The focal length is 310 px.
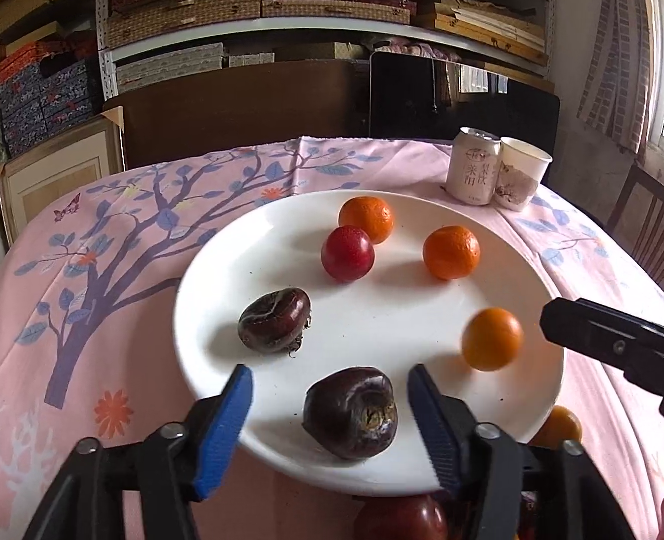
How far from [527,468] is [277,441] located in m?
0.103

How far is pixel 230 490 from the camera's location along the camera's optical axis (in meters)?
0.118

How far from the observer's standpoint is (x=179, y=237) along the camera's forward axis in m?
0.286

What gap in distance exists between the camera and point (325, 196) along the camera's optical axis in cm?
28.2

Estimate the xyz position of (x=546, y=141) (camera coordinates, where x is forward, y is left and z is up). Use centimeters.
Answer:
(110.3, -100.0, 62.6)

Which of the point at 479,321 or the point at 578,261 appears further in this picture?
the point at 578,261

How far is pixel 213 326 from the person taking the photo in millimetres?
181

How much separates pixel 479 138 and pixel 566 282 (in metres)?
0.190

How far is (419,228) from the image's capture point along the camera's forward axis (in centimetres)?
27.7

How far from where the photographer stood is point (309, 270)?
241 mm

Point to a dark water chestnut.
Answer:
[350,412]

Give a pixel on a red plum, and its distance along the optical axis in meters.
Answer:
(348, 253), 0.210 meters

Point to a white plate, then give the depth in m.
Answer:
[524,295], 0.201 m

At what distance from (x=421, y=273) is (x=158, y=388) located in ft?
0.683

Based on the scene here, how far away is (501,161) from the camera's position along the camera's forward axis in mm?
332

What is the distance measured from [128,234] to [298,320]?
251mm

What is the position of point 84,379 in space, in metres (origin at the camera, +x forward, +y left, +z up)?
(0.154, 0.173, -0.072)

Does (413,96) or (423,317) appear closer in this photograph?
(423,317)

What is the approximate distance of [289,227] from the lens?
10.39 inches

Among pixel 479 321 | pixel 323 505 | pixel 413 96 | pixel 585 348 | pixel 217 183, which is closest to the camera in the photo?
pixel 585 348
